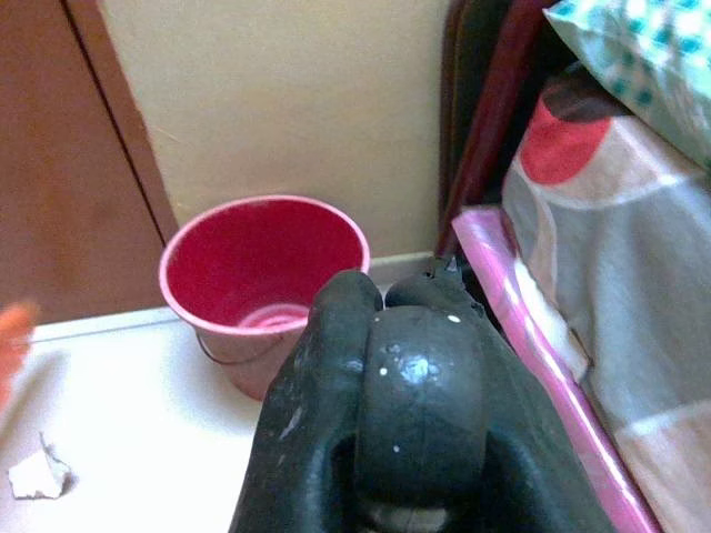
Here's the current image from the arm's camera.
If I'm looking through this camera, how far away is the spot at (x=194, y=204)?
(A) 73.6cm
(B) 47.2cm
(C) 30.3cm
A
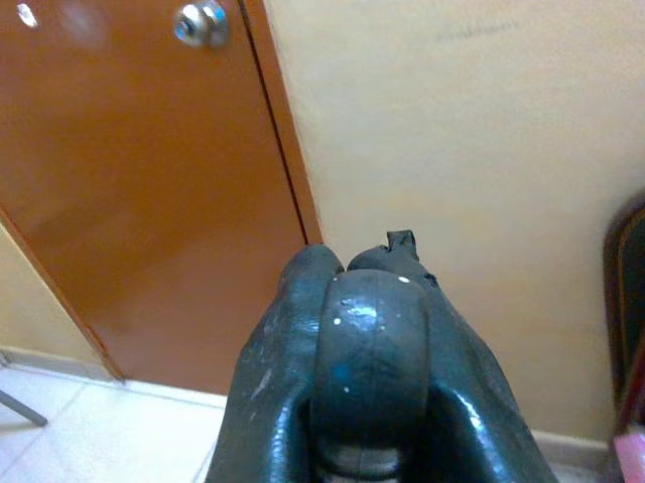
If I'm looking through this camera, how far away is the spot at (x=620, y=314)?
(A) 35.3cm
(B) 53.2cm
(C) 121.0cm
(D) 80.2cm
B
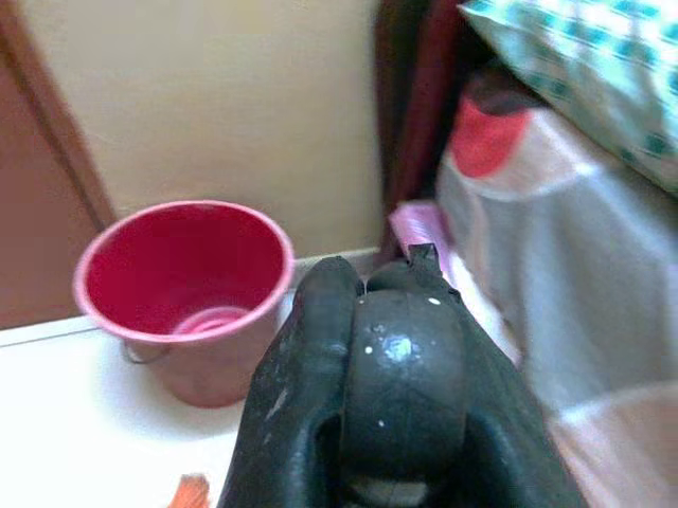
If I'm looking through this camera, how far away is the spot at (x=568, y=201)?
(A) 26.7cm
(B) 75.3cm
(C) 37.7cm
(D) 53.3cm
C
